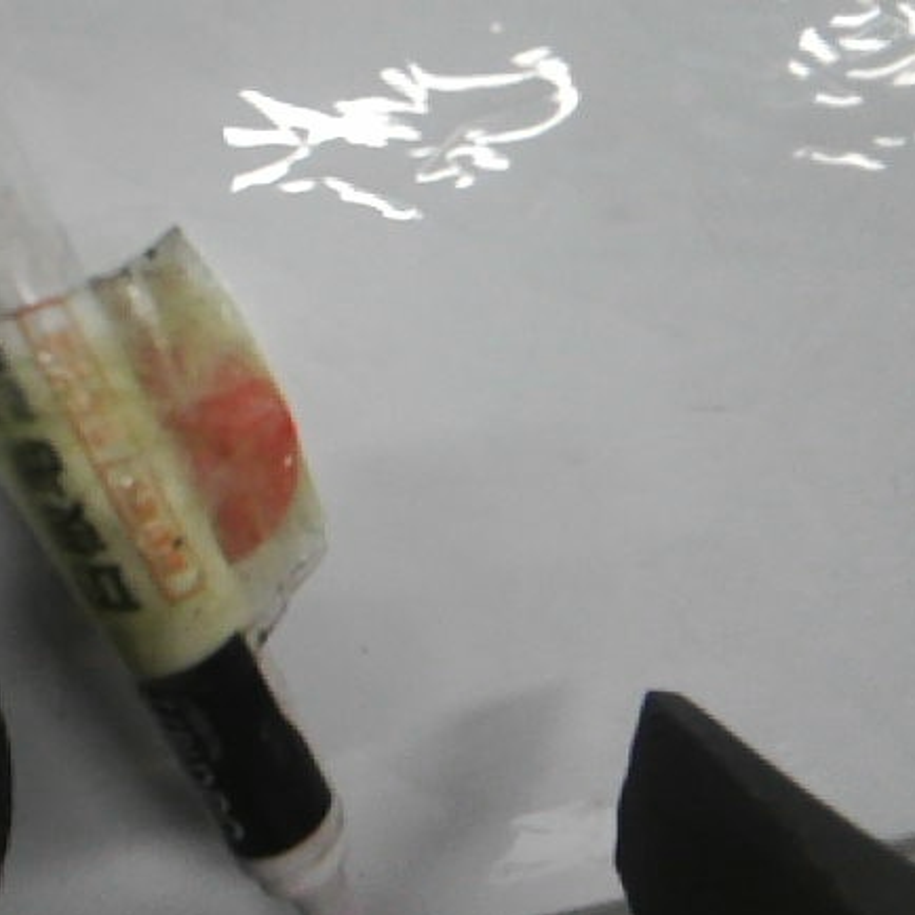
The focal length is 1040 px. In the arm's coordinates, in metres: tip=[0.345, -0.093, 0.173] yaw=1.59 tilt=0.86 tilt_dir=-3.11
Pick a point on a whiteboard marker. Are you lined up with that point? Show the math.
Whiteboard marker: pixel (121, 405)
Spot straight below the gripper: (316, 770)
Error right in the image ≈ -0.020 m
Error up in the image ≈ 0.026 m
Image right, in the arm's axes = (cos(yaw), sin(yaw)) = (cos(1.59), sin(1.59)) = (-0.019, 1.000)
Image up, in the arm's axes = (-sin(yaw), cos(yaw)) = (-1.000, -0.019)
Move = error right × image right + error up × image up = -0.020 × (-0.019, 1.000) + 0.026 × (-1.000, -0.019) = (-0.026, -0.020) m
Target = tip + move = (0.345, -0.093) + (-0.026, -0.020) = (0.319, -0.113) m
Distance to move = √((-0.026)² + (-0.020)²) = 0.033 m
Lined up (within 0.02 m)? 0.033 ≥ 0.02, so no
